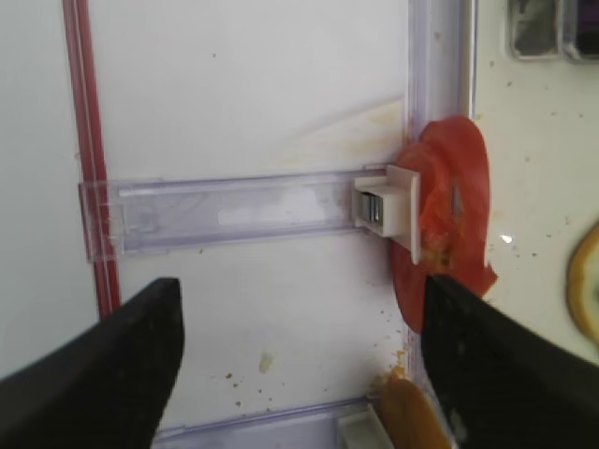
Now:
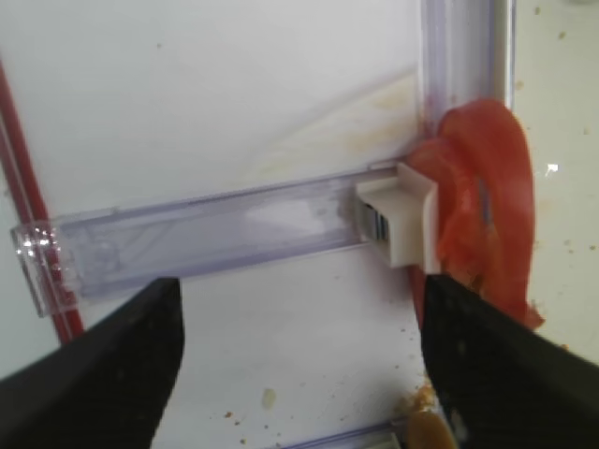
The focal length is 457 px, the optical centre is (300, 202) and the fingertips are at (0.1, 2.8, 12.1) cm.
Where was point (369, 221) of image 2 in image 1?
[363, 207]
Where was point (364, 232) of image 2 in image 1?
[358, 217]
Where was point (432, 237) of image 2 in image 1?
[416, 212]
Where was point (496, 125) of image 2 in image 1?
[465, 132]
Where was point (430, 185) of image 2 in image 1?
[414, 174]
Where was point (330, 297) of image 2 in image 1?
[325, 275]
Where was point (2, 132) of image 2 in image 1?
[85, 104]
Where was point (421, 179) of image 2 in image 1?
[407, 172]
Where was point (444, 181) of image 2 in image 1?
[426, 170]
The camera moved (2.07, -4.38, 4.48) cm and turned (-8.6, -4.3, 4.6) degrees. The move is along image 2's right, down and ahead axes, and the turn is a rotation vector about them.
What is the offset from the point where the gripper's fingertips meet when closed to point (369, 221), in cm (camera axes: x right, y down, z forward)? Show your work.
In image 1: (363, 207)
Lens distortion: small
Without the rotation = (363, 207) rotated by (8.6, 4.3, -4.6) degrees = (397, 131)
Disparity in y = 131 - 221 = -90 px
Pixels from centre = 131 - 202 = -71 px
Depth = (focal length * move down - pixels from centre * move ahead) / disparity = (457 * (-4.38) - (-71) * 4.48) / (-90) = (-2001.66 - (-318.08)) / (-90) = -1683.58 / (-90) = 18.7 cm
Right of the camera = (x - centre x) * depth / focal length = (369 - 300) * 18.7 / 457 = 2.8 cm
Down from the camera = (y - centre y) * depth / focal length = (221 - 202) * 18.7 / 457 = 0.8 cm
Offset = (right, down, depth) - fingertips = (2.8, 0.8, 18.7) - (0.1, 2.8, 12.1) = (2.7, -2.0, 6.6) cm
If I closed now, would that point be between the fingertips? no
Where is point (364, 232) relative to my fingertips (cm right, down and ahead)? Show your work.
In image 1: (358, 217)
Lens distortion: small
Without the rotation = (358, 217) rotated by (8.6, 4.3, -4.6) degrees = (392, 142)
Disparity in y = 142 - 232 = -90 px
Pixels from centre = 142 - 202 = -60 px
Depth = (focal length * move down - pixels from centre * move ahead) / disparity = (457 * (-4.38) - (-60) * 4.48) / (-90) = (-2001.66 - (-268.8)) / (-90) = -1732.86 / (-90) = 19.3 cm
Right of the camera = (x - centre x) * depth / focal length = (364 - 300) * 19.3 / 457 = 2.7 cm
Down from the camera = (y - centre y) * depth / focal length = (232 - 202) * 19.3 / 457 = 1.3 cm
Offset = (right, down, depth) - fingertips = (2.7, 1.3, 19.3) - (0.1, 2.8, 12.1) = (2.6, -1.5, 7.2) cm
If I closed now, would that point be between the fingertips? no
